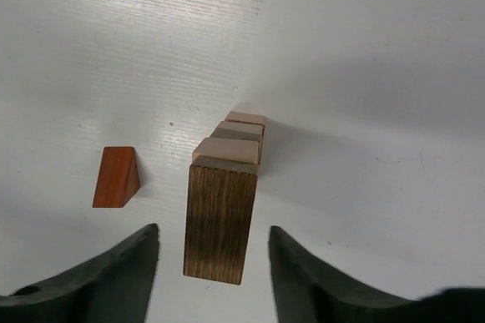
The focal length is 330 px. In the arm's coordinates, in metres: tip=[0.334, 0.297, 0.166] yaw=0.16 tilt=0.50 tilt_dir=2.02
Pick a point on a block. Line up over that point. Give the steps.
Block: pixel (118, 181)
Going straight down, the gripper lands at: (214, 230)
Offset right in the image ~ -0.110 m
Offset up in the image ~ -0.028 m, ignoring height (the point only appears above the landing spot because of the viewpoint)
Image right, in the arm's axes = (cos(yaw), sin(yaw)) = (cos(0.16), sin(0.16)) = (0.987, 0.159)
Image up, in the arm's axes = (-sin(yaw), cos(yaw)) = (-0.159, 0.987)
Move = offset right * image right + offset up * image up = -0.110 * (0.987, 0.159) + (-0.028) * (-0.159, 0.987) = (-0.104, -0.045) m
Target = tip + move = (0.334, 0.297) + (-0.104, -0.045) = (0.230, 0.252) m
Distance to move = sqrt((-0.104)**2 + (-0.045)**2) = 0.113 m
Lined up to begin with (within 0.02 m)? 0.113 >= 0.02, so no
